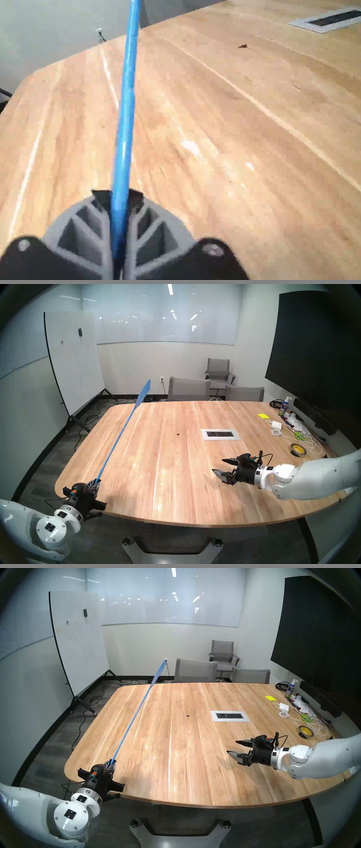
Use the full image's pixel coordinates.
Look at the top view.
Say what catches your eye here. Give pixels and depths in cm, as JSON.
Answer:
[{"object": "tiny dark bug", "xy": [243, 46], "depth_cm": 57.8}]

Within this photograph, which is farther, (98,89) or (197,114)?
(98,89)

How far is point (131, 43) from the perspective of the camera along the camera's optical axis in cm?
15.3

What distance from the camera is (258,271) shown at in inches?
7.97

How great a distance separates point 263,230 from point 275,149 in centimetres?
10.8

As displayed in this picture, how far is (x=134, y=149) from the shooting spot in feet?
1.15

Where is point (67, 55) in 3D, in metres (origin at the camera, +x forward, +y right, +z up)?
(2.448, -1.159, 0.901)

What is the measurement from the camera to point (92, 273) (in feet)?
0.23

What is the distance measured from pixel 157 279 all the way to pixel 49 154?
371mm

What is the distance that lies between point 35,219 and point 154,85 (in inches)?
13.23

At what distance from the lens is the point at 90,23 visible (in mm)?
2367

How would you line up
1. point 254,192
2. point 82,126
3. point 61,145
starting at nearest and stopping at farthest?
1. point 254,192
2. point 61,145
3. point 82,126

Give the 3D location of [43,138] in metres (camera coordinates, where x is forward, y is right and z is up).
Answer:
(0.424, -0.246, 0.001)

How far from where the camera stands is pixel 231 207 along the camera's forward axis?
10.02 inches

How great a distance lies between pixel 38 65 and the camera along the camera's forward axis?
2.40 meters

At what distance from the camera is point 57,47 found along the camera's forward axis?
2.37 meters

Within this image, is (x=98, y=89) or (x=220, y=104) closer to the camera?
(x=220, y=104)

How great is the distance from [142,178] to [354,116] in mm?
273
